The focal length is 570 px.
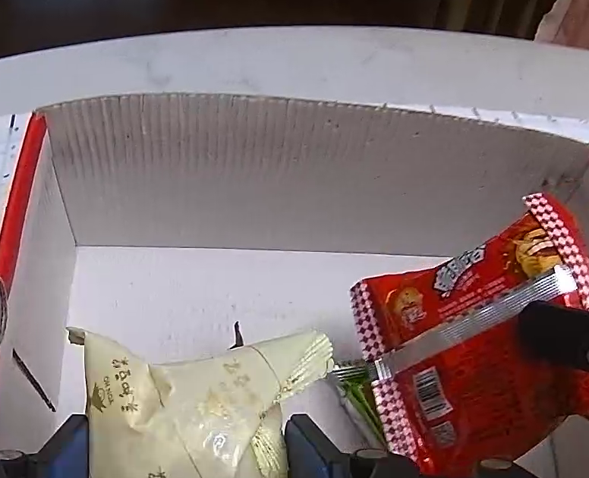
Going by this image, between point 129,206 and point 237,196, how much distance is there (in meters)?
0.056

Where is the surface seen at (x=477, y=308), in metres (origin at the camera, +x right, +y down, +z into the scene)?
(0.070, 0.025, 0.207)

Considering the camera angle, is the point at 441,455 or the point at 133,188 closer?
the point at 441,455

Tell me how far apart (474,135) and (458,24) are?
0.547m

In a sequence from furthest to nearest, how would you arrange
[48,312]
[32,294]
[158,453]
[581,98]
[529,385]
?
[581,98]
[48,312]
[32,294]
[529,385]
[158,453]

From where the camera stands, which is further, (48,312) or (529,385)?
(48,312)

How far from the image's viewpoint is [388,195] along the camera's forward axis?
0.967 feet

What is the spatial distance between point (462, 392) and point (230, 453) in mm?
115

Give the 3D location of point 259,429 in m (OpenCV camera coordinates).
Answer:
(-0.008, 0.047, 0.134)

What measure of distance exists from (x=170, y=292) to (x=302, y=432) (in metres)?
0.186

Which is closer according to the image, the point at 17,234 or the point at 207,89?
the point at 17,234

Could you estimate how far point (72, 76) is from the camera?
15.44 inches

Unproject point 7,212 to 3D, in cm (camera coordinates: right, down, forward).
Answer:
(-10.6, -1.2, 19.3)

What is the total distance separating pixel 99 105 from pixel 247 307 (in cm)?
13.3

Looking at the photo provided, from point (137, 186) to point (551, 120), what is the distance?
35.2cm

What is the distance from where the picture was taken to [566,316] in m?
0.166

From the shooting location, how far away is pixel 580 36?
730 millimetres

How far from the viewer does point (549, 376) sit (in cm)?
18.2

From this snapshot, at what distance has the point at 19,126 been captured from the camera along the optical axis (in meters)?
0.357

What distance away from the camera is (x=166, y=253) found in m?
0.314

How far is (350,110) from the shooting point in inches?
9.84

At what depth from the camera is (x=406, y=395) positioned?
22.8cm

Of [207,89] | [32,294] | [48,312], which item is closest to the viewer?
[32,294]
